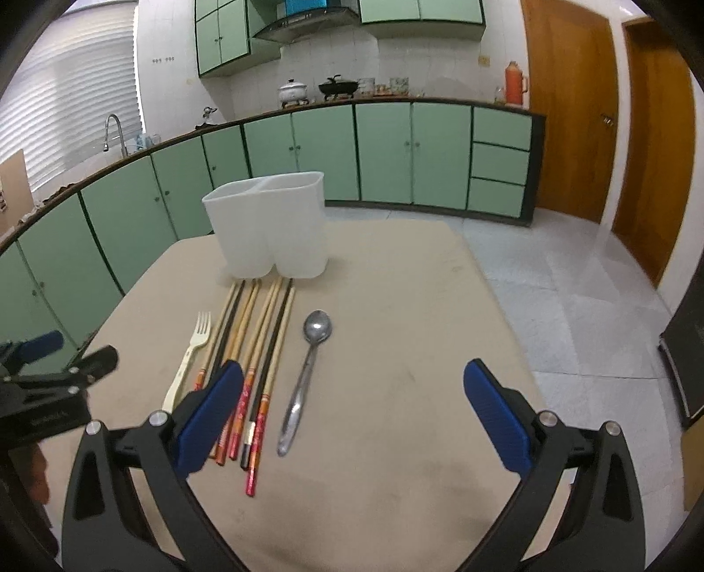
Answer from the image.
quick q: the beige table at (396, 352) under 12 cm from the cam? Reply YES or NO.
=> NO
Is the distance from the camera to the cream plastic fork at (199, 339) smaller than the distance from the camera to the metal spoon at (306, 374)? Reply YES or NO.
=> NO
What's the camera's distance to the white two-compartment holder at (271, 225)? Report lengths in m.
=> Maybe 0.300 m.
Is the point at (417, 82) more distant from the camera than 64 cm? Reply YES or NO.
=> YES
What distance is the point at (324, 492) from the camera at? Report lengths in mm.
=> About 145 mm from the camera.
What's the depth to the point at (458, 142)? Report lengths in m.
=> Estimated at 1.350 m.
